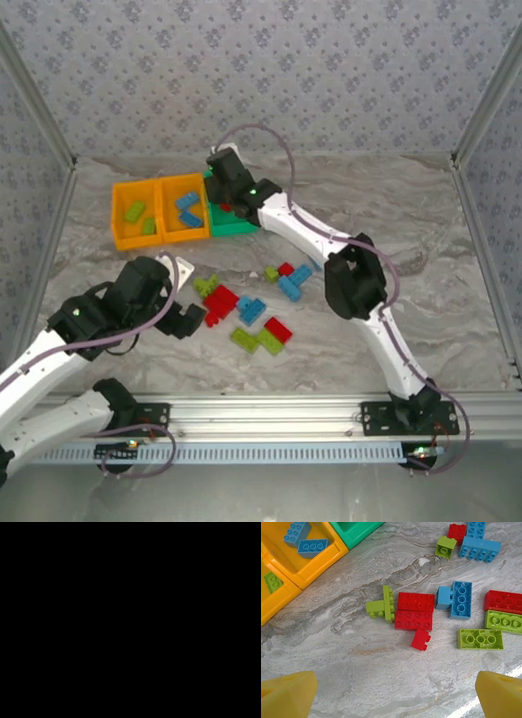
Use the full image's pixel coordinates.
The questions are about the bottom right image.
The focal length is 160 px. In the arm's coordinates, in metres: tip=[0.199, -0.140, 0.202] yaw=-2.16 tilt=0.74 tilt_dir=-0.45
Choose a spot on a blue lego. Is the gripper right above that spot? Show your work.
Blue lego: at (460, 600)
Where the gripper would land: (409, 671)
Offset right in the picture ≈ 0.093 m
Offset up in the picture ≈ 0.119 m
Picture right, in the arm's axes = (cos(yaw), sin(yaw)) = (cos(-2.16), sin(-2.16)) = (-0.556, -0.831)
Picture up, in the arm's axes = (-sin(yaw), cos(yaw)) = (0.831, -0.556)
Move = offset right × picture right + offset up × picture up = 0.093 × (-0.556, -0.831) + 0.119 × (0.831, -0.556) = (0.047, -0.143) m
Target = tip + move = (0.199, -0.140) + (0.047, -0.143) = (0.246, -0.283) m
Length of the move = √(0.047² + (-0.143)²) = 0.151 m
Lined up (within 0.02 m)? 0.151 ≥ 0.02, so no
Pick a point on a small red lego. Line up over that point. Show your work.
Small red lego: at (421, 639)
Where the gripper would land: (409, 671)
Offset right in the picture ≈ 0.021 m
Offset up in the picture ≈ 0.049 m
Picture right, in the arm's axes = (cos(yaw), sin(yaw)) = (cos(-2.16), sin(-2.16)) = (-0.556, -0.831)
Picture up, in the arm's axes = (-sin(yaw), cos(yaw)) = (0.831, -0.556)
Move = offset right × picture right + offset up × picture up = 0.021 × (-0.556, -0.831) + 0.049 × (0.831, -0.556) = (0.029, -0.045) m
Target = tip + move = (0.199, -0.140) + (0.029, -0.045) = (0.228, -0.185) m
Length of the move = √(0.029² + (-0.045)²) = 0.054 m
Lined up before moving (within 0.02 m)? 0.054 ≥ 0.02, so no
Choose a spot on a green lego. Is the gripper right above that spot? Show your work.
Green lego: at (382, 605)
Where the gripper would land: (409, 671)
Offset right in the picture ≈ -0.041 m
Offset up in the picture ≈ 0.108 m
Picture right, in the arm's axes = (cos(yaw), sin(yaw)) = (cos(-2.16), sin(-2.16)) = (-0.556, -0.831)
Picture up, in the arm's axes = (-sin(yaw), cos(yaw)) = (0.831, -0.556)
Move = offset right × picture right + offset up × picture up = -0.041 × (-0.556, -0.831) + 0.108 × (0.831, -0.556) = (0.113, -0.026) m
Target = tip + move = (0.199, -0.140) + (0.113, -0.026) = (0.312, -0.166) m
Length of the move = √(0.113² + (-0.026)²) = 0.116 m
Lined up (within 0.02 m)? 0.116 ≥ 0.02, so no
